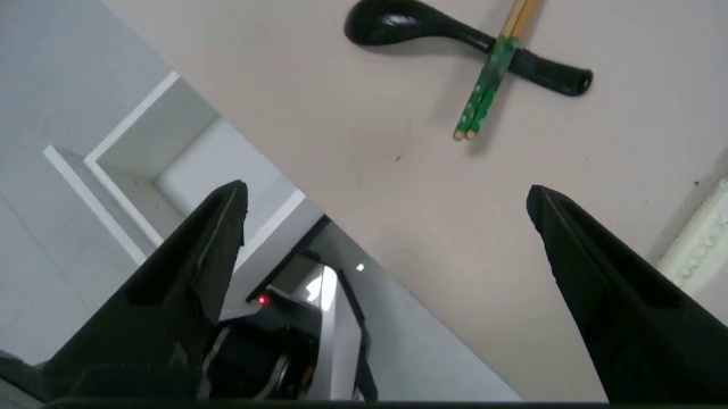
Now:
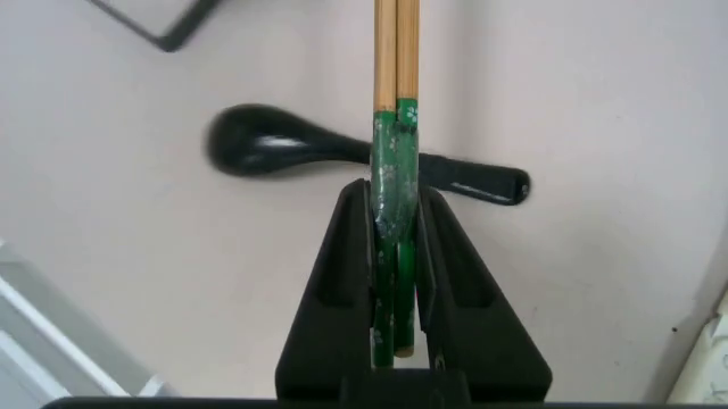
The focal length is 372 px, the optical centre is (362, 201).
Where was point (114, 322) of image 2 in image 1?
[263, 142]
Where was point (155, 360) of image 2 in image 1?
[292, 170]
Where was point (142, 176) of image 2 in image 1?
[288, 44]
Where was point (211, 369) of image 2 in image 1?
[332, 180]
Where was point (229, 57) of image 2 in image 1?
out of view
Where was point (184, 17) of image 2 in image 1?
out of view
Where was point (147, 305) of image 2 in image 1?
[288, 132]
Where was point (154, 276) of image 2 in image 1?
[294, 114]
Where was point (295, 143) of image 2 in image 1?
[415, 20]
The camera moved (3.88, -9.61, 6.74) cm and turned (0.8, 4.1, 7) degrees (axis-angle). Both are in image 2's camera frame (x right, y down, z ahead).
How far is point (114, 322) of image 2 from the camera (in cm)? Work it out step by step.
In image 1: (263, 142)
Lens distortion: small
Without the rotation = (263, 142) rotated by (-0.8, -4.1, -7) degrees = (228, 160)
Shift in y = 160 - 322 = -162 px
Pixels from centre = 160 - 201 = -41 px
Depth = (focal length * move down - pixels from centre * move ahead) / shift = (372 * (-9.61) - (-41) * 6.74) / (-162) = (-3574.92 - (-276.34)) / (-162) = -3298.58 / (-162) = 20.4 cm
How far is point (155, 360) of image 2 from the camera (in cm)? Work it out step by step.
In image 1: (292, 170)
Lens distortion: small
Without the rotation = (292, 170) rotated by (-0.8, -4.1, -7) degrees = (261, 185)
Shift in y = 185 - 360 = -175 px
Pixels from centre = 185 - 201 = -16 px
Depth = (focal length * move down - pixels from centre * move ahead) / shift = (372 * (-9.61) - (-16) * 6.74) / (-175) = (-3574.92 - (-107.84)) / (-175) = -3467.08 / (-175) = 19.8 cm
